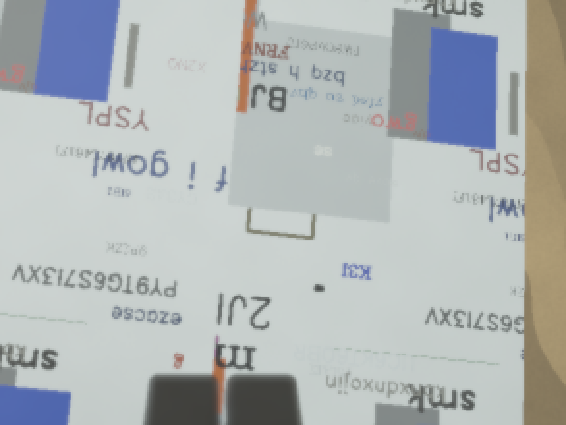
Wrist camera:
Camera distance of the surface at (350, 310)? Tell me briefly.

It's about 20.0 centimeters away.

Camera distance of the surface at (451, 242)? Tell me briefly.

It's about 20.7 centimeters away.

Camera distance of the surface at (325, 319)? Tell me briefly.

It's about 19.8 centimeters away.

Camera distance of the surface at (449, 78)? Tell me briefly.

It's about 21.2 centimeters away.

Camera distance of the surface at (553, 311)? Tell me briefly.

It's about 21.0 centimeters away.

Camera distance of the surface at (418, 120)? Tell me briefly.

It's about 20.9 centimeters away.

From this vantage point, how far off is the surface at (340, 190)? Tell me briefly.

Estimated at 20.3 centimeters.

